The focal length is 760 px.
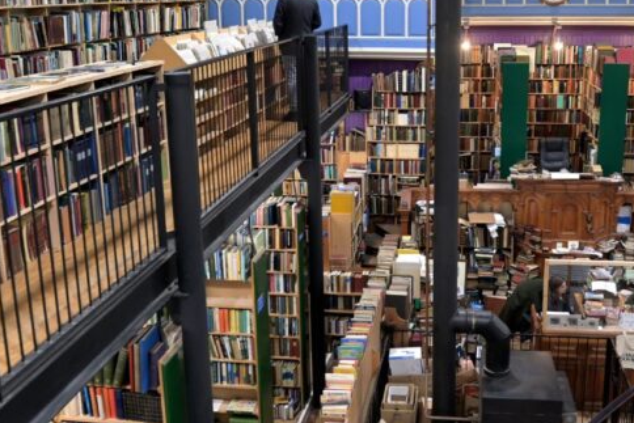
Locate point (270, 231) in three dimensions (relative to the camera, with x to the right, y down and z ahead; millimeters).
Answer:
(-488, 205, 8212)

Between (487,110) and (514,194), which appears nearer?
(514,194)

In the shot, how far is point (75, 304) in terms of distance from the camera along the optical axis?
12.6 feet

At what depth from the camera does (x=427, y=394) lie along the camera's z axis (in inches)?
285

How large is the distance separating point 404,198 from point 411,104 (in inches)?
85.6

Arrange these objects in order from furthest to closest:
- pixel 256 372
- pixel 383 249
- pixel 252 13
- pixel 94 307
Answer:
pixel 252 13, pixel 383 249, pixel 256 372, pixel 94 307

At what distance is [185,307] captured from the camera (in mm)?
4577

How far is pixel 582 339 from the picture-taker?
26.7 ft

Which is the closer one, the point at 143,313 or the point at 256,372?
the point at 143,313

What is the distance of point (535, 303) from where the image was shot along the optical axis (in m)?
8.46

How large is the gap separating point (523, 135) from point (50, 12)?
7.04 meters

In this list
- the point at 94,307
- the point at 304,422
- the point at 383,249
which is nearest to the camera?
the point at 94,307

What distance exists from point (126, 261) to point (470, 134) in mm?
9862

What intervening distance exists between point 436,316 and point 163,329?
7.60ft

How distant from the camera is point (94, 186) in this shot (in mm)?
5226

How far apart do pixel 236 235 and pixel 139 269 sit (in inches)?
131

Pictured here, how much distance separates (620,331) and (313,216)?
3534 mm

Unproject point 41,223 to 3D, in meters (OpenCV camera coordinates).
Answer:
(-1.65, 0.06, 4.74)

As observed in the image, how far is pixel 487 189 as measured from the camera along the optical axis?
1092 cm

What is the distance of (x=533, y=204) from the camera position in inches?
431

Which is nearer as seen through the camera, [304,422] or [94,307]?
[94,307]

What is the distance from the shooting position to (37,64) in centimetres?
779

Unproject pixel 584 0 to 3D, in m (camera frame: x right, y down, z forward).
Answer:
(4.46, -3.51, 12.11)
